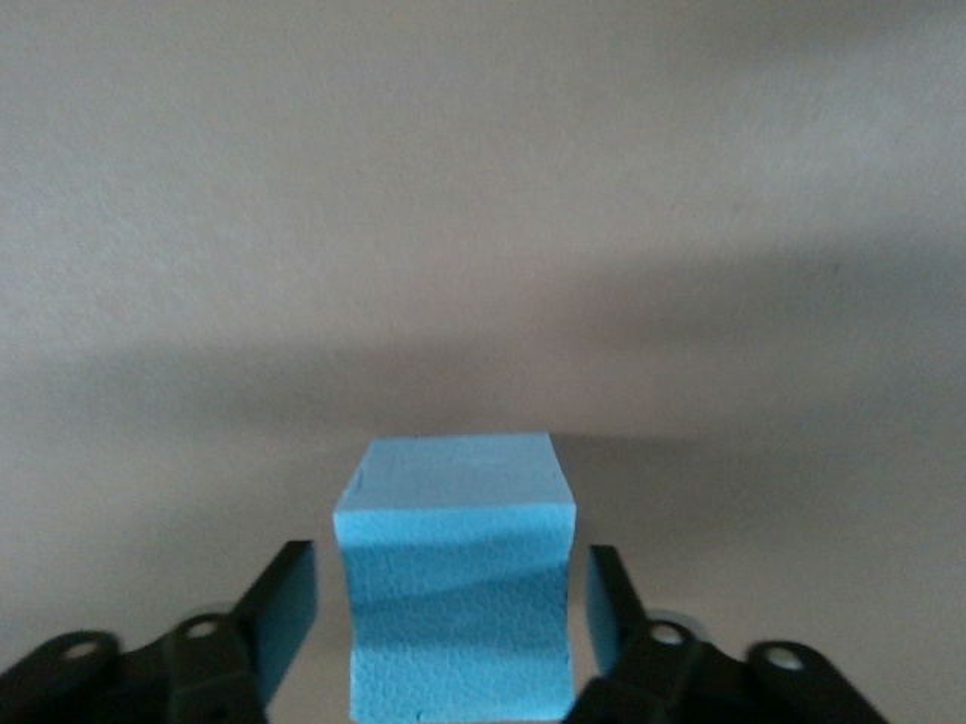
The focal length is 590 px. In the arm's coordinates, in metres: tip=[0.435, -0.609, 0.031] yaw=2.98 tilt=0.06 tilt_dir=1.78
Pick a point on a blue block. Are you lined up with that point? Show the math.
Blue block: at (455, 527)
Where the gripper would land: (451, 589)
Gap right in the image ~ 0.003 m
Gap up in the image ~ 0.028 m
Image right, in the arm's axes = (cos(yaw), sin(yaw)) = (cos(2.98), sin(2.98)) = (-0.987, 0.161)
Image up, in the arm's axes = (-sin(yaw), cos(yaw)) = (-0.161, -0.987)
Move = gap right * image right + gap up * image up = 0.003 * (-0.987, 0.161) + 0.028 * (-0.161, -0.987) = (-0.007, -0.027) m
Target = tip + move = (0.435, -0.609) + (-0.007, -0.027) = (0.428, -0.636) m
Distance to move = sqrt((-0.007)**2 + (-0.027)**2) = 0.028 m
Lined up (within 0.02 m)? 0.028 >= 0.02, so no
